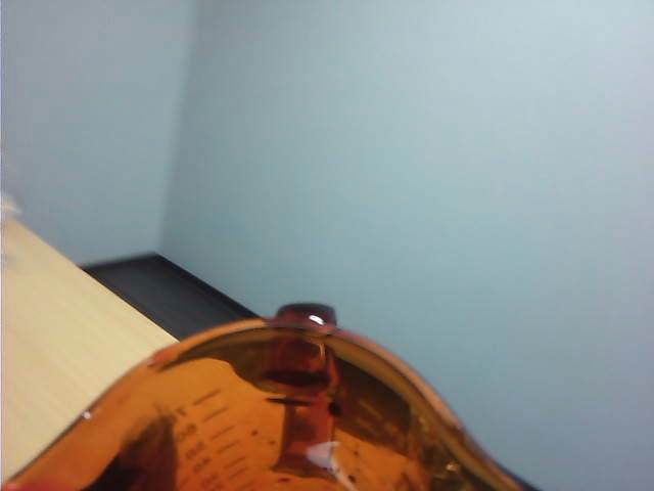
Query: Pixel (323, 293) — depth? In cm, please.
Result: 199 cm
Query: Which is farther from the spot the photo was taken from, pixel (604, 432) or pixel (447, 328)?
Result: pixel (447, 328)
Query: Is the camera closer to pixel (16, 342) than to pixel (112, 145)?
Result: yep
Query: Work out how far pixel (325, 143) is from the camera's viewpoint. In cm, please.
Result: 189 cm
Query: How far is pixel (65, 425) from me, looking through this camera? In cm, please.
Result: 57 cm
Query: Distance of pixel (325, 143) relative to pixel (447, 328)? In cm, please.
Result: 86 cm
